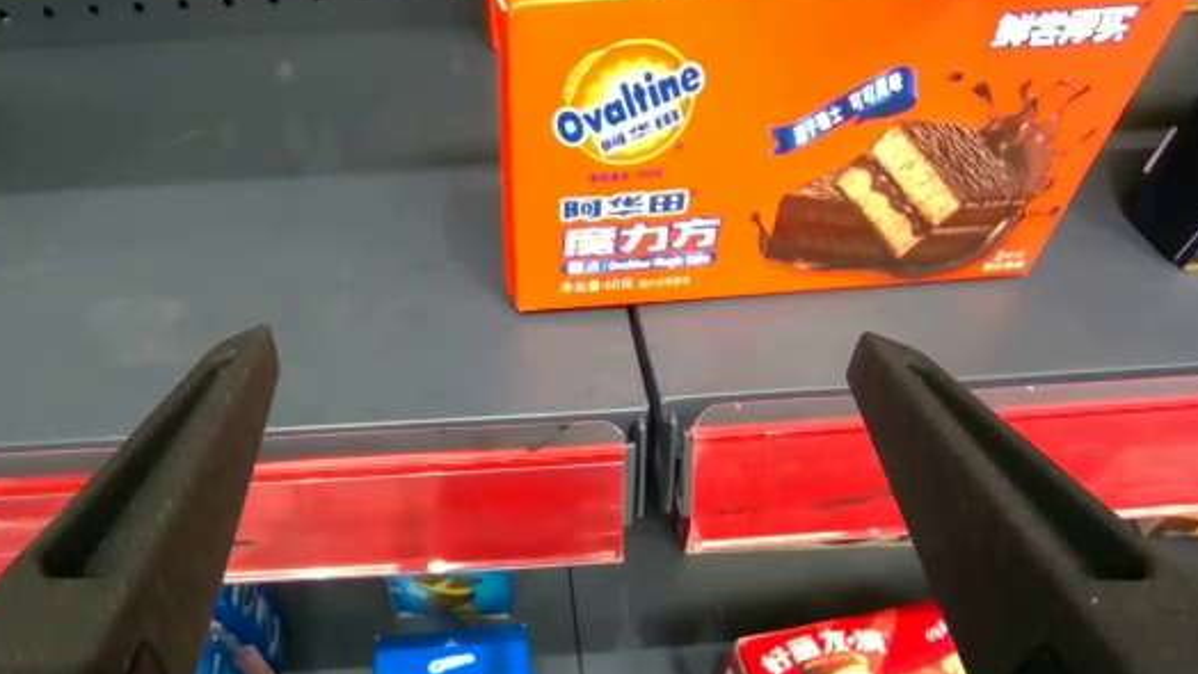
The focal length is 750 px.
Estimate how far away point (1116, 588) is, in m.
0.074
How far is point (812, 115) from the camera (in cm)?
20.4
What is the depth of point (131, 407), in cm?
23.4
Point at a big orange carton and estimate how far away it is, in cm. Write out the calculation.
Location: (817, 140)
Edges: (501, 139), (1105, 139)
Size in the image = 1105 - 501 = 604 px
Physical size: about 17.4 cm
Depth = focal length * physical size / size in the image = 750 * 17.4 / 604 = 21.6 cm
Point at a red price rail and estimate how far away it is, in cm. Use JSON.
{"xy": [360, 503], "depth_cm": 22.3}
